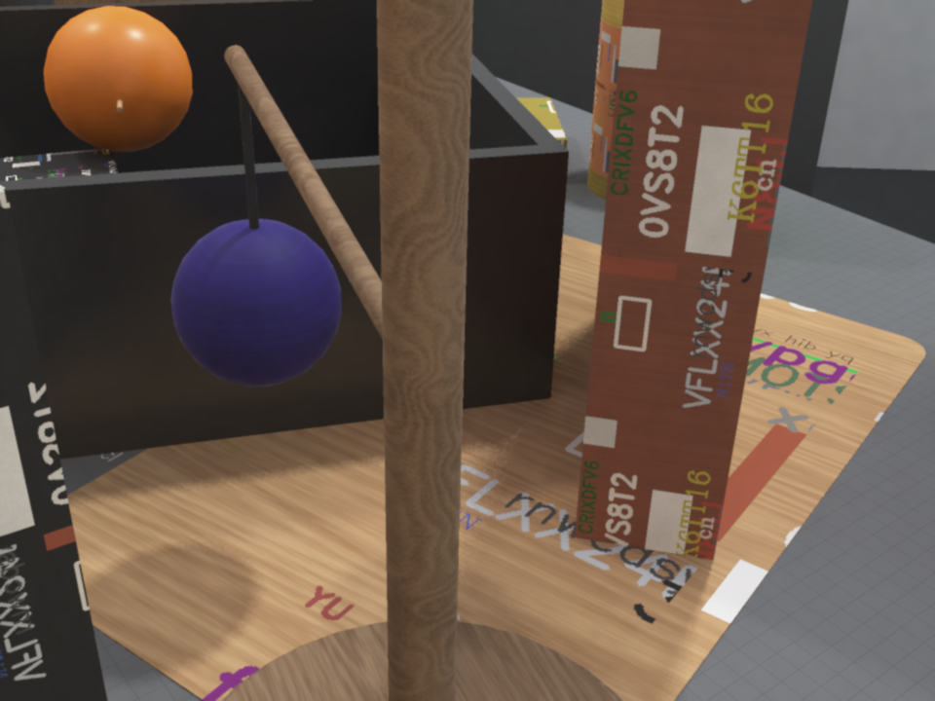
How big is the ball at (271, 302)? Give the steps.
True size ≈ 5.5 cm
Opposite edges: (171, 302), (341, 302)
Size in the image = 341 − 171 = 170 px
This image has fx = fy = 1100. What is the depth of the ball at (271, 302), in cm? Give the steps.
Depth = focal length × true size / size in the image = 1100 × 5.5 / 170 = 35.6 cm
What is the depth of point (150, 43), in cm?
53.4
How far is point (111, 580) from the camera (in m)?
0.40
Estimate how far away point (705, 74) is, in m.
0.33
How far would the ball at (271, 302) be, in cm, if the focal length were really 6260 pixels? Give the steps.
Depth = focal length × true size / size in the image = 6260 × 5.5 / 170 = 202.5 cm
